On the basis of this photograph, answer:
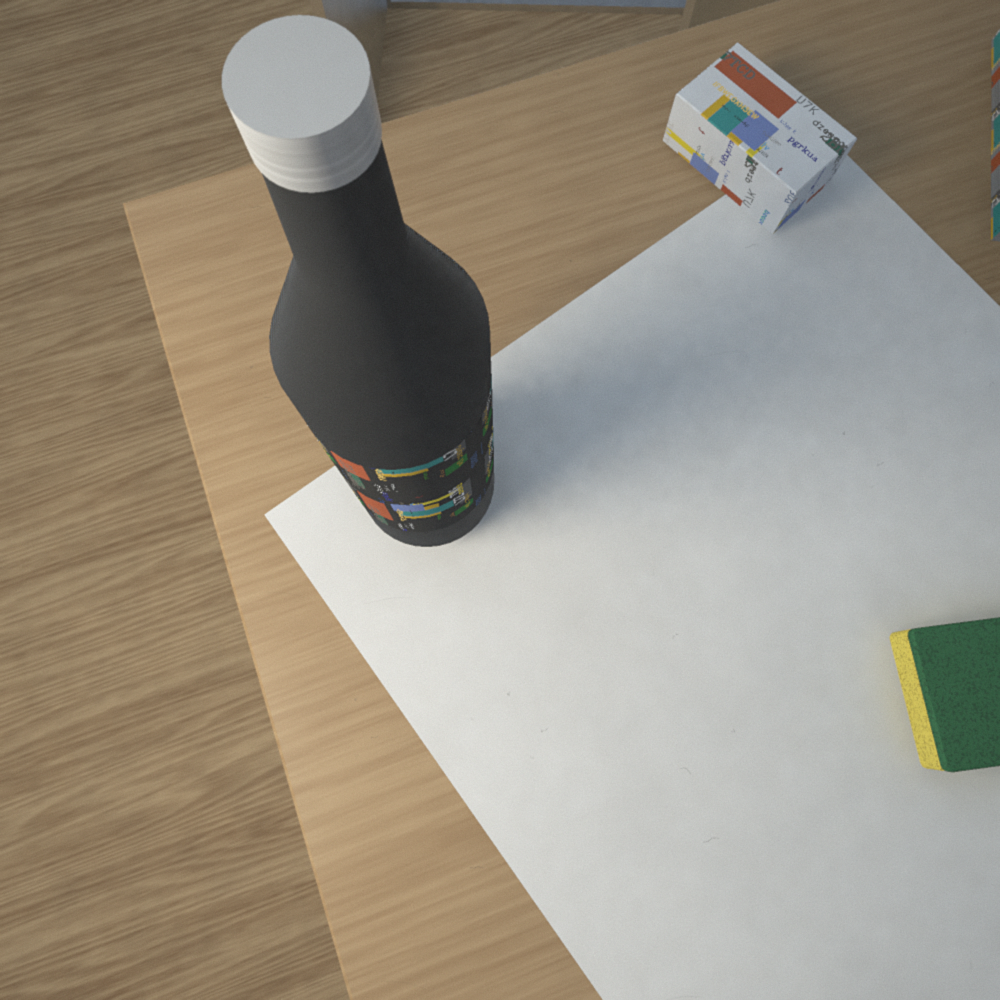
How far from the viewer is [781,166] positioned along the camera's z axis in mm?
456

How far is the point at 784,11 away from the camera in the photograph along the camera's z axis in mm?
536

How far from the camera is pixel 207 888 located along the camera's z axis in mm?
990

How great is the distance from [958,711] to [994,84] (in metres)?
0.407

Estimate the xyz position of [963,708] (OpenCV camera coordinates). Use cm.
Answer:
(23.1, 10.4, 39.4)

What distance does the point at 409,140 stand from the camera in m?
0.510

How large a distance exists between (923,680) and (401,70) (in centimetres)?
126.2

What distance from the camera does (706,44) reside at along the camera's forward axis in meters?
0.529

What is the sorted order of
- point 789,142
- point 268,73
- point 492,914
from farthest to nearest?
point 789,142 → point 492,914 → point 268,73

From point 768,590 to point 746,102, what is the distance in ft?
0.941

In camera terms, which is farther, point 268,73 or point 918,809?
point 918,809

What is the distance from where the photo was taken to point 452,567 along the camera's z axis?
0.439 metres

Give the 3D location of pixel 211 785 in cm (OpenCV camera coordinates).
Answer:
(-37.3, 36.9, 102.1)

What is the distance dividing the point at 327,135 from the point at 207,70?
138.2 centimetres

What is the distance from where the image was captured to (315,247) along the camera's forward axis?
19.5 centimetres

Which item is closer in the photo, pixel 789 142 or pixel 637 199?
pixel 789 142

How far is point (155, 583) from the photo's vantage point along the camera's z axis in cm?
108.7

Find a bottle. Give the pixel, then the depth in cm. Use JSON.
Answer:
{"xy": [365, 290], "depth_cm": 21.4}
